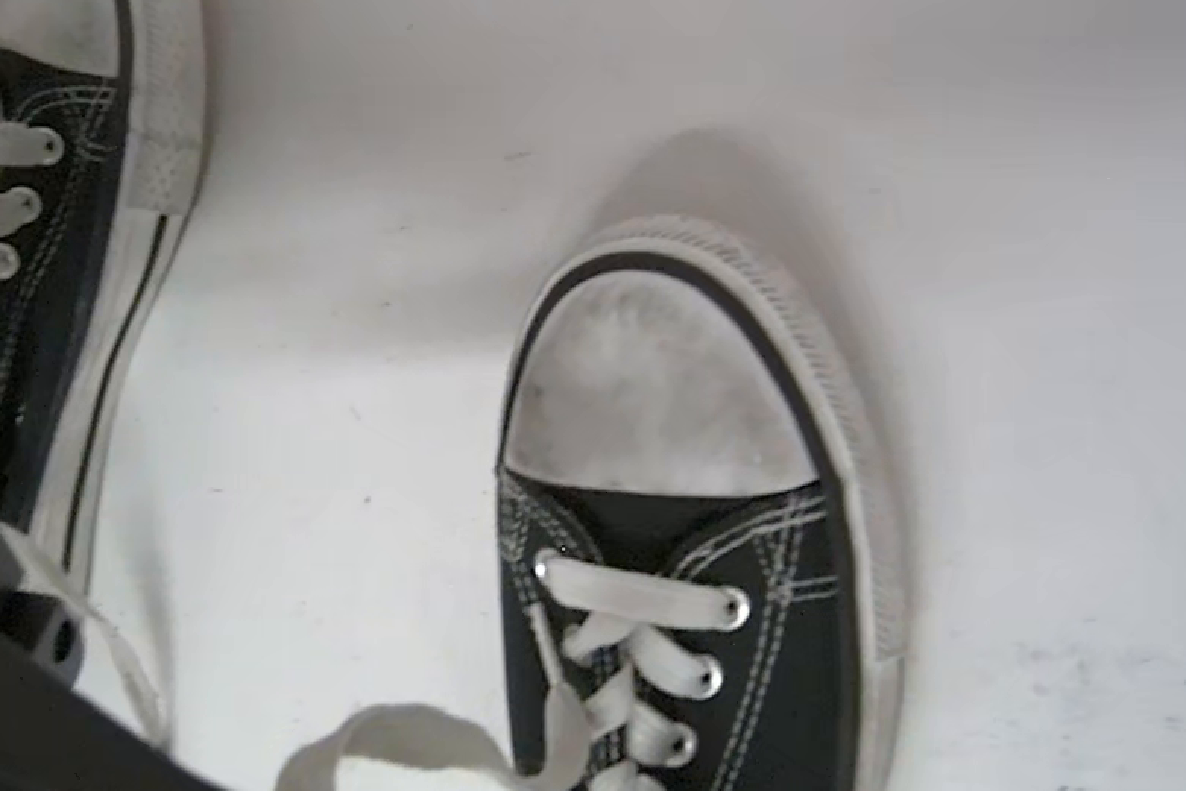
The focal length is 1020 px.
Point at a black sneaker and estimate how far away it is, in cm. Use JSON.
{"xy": [691, 489], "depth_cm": 21.0}
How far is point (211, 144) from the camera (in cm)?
30.9
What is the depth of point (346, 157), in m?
0.287
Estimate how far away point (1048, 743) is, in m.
0.217
